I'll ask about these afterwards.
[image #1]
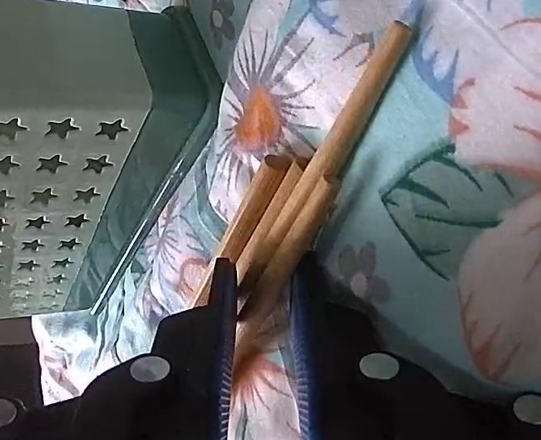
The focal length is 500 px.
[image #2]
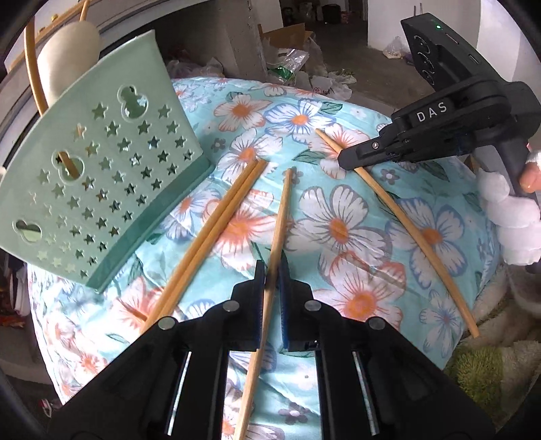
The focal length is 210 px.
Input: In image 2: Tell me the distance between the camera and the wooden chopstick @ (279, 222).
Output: Approximately 14.7 centimeters
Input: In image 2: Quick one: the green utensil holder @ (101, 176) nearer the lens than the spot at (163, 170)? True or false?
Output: True
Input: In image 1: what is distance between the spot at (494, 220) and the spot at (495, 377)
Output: Approximately 2.7 centimeters
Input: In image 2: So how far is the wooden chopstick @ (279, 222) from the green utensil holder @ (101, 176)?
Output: Approximately 13.5 centimeters
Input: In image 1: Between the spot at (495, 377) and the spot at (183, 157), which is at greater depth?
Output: The spot at (183, 157)
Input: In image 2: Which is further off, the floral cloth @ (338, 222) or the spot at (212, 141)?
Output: The spot at (212, 141)
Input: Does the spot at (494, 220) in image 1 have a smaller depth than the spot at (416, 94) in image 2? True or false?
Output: True
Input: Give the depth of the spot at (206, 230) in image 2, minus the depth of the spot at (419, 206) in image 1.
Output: 6.3 centimeters
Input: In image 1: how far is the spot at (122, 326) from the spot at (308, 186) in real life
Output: Approximately 13.5 centimeters
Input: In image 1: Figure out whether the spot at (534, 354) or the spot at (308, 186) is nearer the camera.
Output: The spot at (534, 354)
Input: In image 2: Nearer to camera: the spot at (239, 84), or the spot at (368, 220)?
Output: The spot at (368, 220)
